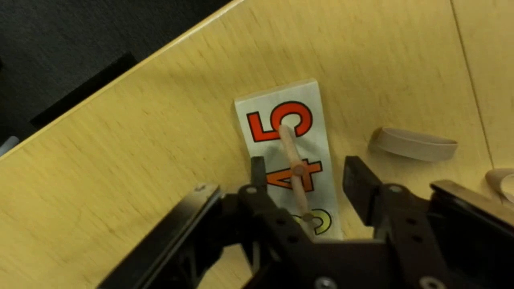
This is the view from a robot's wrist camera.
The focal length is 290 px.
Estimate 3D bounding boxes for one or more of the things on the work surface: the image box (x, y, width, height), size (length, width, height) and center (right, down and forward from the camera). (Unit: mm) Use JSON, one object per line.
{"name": "beige oval ring", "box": [371, 128, 87, 34], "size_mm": [51, 15, 17], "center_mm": [107, -1, 203]}

